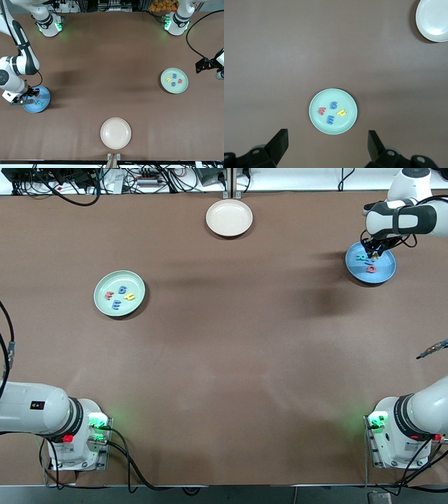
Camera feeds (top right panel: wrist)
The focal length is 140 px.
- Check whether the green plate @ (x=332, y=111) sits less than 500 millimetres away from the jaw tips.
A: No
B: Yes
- B
